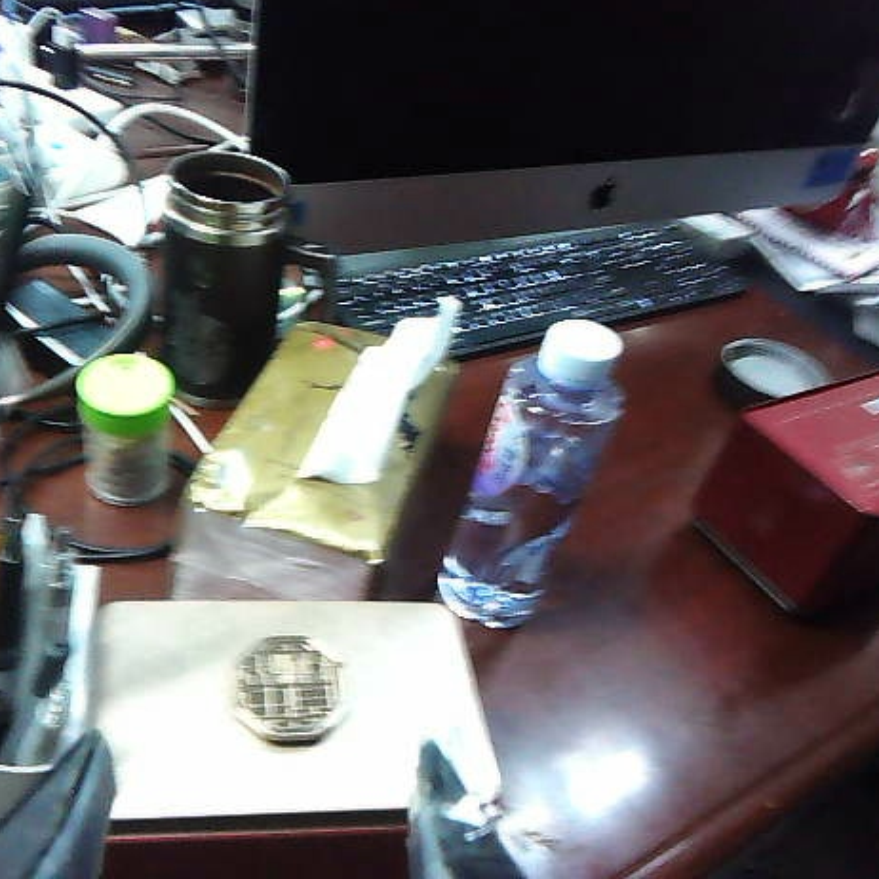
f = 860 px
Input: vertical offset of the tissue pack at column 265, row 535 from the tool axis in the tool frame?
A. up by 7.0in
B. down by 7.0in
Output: B.
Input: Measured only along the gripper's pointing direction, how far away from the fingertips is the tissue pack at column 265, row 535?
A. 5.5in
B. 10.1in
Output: B.
